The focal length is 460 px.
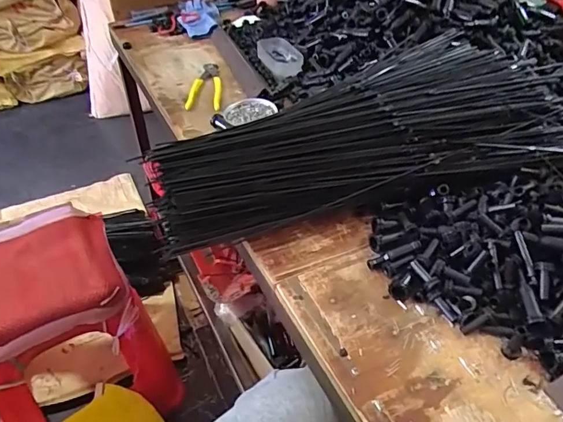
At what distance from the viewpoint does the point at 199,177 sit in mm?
560

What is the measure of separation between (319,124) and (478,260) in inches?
9.94

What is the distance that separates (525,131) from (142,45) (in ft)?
2.64

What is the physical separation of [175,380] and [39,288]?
45.3cm

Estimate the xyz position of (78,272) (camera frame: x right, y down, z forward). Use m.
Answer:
(-0.391, 0.118, 0.869)

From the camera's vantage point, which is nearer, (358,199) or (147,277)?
(358,199)

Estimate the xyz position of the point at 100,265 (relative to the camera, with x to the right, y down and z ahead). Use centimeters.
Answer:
(-36.0, 10.8, 89.7)

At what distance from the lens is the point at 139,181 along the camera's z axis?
1.76m

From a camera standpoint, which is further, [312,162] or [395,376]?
[312,162]

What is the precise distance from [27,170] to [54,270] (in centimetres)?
115.2

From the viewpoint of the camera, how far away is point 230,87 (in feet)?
2.83

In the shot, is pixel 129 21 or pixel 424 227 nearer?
pixel 424 227

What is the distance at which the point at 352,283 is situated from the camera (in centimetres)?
53.3

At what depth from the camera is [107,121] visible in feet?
6.80

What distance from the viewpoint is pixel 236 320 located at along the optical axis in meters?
1.11

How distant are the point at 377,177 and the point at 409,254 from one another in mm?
104

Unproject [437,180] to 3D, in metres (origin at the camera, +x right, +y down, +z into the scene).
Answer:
(0.198, -0.039, 0.590)

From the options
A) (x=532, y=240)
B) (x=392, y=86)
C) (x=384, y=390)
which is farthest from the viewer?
(x=392, y=86)

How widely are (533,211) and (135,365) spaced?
0.91 metres

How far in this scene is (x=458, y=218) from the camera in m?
0.56

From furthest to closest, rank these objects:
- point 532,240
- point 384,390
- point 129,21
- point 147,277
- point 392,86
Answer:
1. point 147,277
2. point 129,21
3. point 392,86
4. point 532,240
5. point 384,390

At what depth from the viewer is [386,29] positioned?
858 mm

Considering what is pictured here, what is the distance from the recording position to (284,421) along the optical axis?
459 mm
